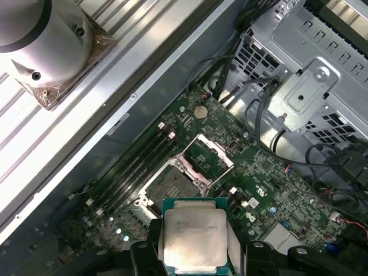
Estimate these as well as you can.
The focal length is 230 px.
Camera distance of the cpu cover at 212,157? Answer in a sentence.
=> The camera sees the cpu cover at 212,157 at a depth of 0.335 m.
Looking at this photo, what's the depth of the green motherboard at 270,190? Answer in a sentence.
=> The distance between the lens and the green motherboard at 270,190 is 0.330 m.
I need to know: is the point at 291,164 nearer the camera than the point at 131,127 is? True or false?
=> false
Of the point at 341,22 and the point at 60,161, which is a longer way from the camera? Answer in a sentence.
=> In terms of distance to the camera, between the point at 341,22 and the point at 60,161 the larger belongs to the point at 341,22.
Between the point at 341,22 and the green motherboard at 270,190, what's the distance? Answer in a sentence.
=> The direct distance between the point at 341,22 and the green motherboard at 270,190 works out to 0.227 m.
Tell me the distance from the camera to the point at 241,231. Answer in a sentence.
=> The point at 241,231 sits 0.131 m from the camera.
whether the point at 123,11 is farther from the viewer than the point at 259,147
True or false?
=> true
